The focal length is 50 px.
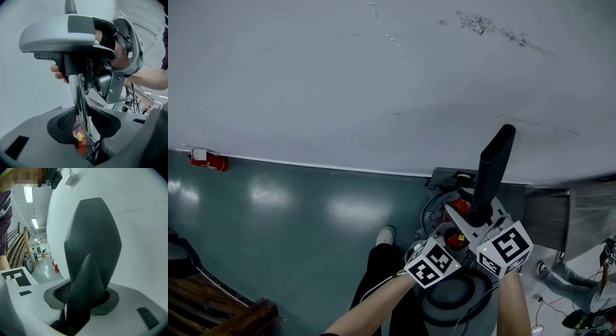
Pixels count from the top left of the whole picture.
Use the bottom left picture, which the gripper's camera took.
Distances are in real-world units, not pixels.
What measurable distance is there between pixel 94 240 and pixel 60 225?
52.1 cm

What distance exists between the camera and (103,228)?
0.046 metres

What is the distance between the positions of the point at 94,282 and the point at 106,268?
0.019 meters

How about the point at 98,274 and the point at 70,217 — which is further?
the point at 70,217

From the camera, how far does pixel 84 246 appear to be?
0.046 m

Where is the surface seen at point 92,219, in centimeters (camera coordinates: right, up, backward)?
(0.9, 3.5, -4.7)

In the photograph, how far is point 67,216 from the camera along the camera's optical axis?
0.993 ft

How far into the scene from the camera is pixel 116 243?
46 millimetres

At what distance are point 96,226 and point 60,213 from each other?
53.0cm

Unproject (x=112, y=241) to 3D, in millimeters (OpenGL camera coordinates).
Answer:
(28, 10, -45)

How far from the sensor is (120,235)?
12.1cm

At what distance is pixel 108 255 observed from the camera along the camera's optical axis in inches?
1.77

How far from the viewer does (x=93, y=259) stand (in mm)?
45

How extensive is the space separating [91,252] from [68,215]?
36.5 cm

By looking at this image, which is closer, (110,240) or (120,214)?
(110,240)

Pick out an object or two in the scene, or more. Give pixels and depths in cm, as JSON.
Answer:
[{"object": "nozzle", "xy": [92, 250], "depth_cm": 4.5}]

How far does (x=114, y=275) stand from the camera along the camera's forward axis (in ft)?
0.531
